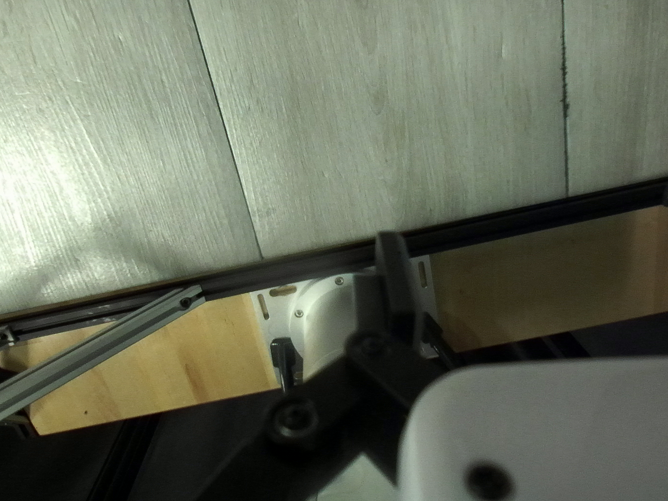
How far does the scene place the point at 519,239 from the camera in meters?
0.505

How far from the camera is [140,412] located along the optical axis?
0.579 meters

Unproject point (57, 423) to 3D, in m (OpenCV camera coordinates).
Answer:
(-0.323, 0.202, 0.585)

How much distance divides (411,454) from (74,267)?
1.657 feet

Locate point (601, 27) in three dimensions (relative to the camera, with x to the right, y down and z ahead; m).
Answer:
(0.232, -0.194, 0.427)

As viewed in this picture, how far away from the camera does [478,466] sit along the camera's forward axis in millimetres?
69

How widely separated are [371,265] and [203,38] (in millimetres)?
256

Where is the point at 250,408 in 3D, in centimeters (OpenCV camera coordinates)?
(-9.8, 18.5, 58.6)

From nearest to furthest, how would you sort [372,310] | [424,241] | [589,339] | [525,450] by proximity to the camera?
[525,450] → [372,310] → [424,241] → [589,339]

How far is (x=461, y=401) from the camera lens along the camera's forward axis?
0.254ft

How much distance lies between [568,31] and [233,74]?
0.961 ft

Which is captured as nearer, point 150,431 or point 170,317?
point 170,317

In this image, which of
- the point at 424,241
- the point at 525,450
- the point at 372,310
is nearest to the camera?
the point at 525,450

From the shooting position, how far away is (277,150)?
460 mm

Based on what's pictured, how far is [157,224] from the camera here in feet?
1.590

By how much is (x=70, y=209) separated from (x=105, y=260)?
0.059m

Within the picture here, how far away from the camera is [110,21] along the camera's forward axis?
0.411 m

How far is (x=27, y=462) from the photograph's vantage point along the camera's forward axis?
0.644 m

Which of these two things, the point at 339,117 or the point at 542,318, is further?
the point at 542,318

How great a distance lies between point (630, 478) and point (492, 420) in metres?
0.018

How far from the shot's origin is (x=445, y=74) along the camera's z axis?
1.438 ft

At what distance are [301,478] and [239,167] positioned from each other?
40.0 centimetres

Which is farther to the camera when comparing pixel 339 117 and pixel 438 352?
pixel 438 352
